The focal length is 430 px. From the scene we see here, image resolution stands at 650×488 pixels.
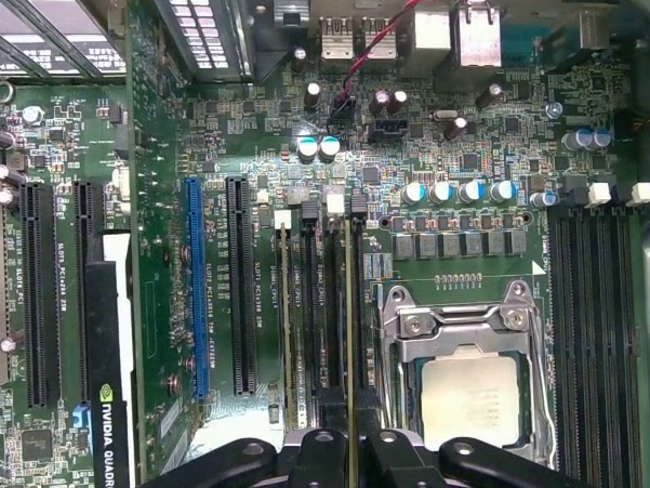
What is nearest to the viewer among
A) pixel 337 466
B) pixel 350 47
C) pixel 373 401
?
pixel 337 466

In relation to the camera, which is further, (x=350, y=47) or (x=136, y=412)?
(x=350, y=47)

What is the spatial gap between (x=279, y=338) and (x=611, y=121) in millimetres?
184

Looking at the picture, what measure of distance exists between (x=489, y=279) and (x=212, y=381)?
0.130 meters

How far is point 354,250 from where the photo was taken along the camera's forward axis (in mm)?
186

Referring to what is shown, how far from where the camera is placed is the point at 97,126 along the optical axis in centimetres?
17.9

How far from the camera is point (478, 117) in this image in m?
0.195

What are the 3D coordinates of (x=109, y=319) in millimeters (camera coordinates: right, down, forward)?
(-57, 20, 112)

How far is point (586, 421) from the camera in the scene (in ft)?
0.637

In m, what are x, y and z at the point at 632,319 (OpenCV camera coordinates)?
(0.142, 0.035, 0.196)

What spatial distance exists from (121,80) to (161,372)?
0.124 meters

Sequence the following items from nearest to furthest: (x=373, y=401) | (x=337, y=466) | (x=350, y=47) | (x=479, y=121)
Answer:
1. (x=337, y=466)
2. (x=373, y=401)
3. (x=350, y=47)
4. (x=479, y=121)

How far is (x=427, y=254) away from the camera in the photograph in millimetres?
185

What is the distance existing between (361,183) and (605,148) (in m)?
0.118

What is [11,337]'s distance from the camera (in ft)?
0.544

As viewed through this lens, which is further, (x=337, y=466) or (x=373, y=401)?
(x=373, y=401)

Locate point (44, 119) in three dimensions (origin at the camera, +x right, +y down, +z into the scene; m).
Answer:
(-0.118, -0.052, 0.177)

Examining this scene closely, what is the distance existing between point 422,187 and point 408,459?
0.367 feet

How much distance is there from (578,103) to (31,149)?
9.61 inches

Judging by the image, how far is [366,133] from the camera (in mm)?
189

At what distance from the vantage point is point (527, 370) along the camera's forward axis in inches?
7.42

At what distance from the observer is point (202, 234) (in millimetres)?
180
